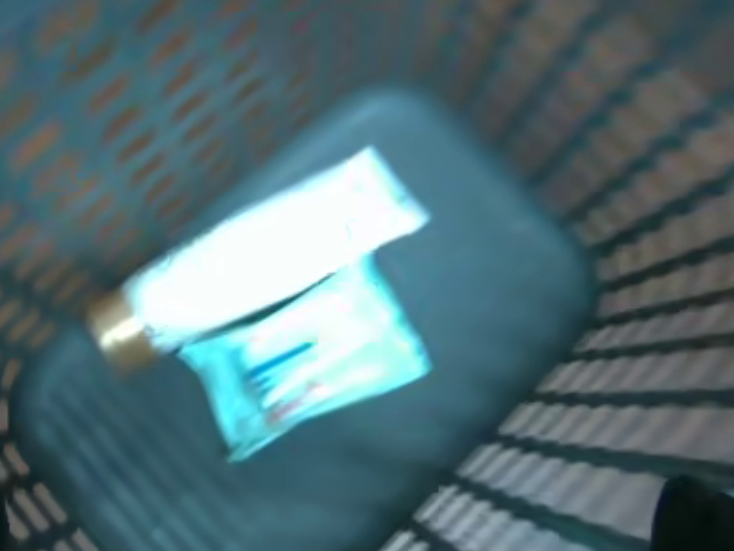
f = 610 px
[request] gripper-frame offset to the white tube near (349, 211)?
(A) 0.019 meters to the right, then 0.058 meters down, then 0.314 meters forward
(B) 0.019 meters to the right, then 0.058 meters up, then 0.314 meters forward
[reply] (A)
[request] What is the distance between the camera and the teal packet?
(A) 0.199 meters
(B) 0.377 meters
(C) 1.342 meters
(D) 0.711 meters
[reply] (B)
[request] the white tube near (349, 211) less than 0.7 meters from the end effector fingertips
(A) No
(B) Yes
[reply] (B)
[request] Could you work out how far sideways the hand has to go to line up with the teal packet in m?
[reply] 0.007 meters to the right.
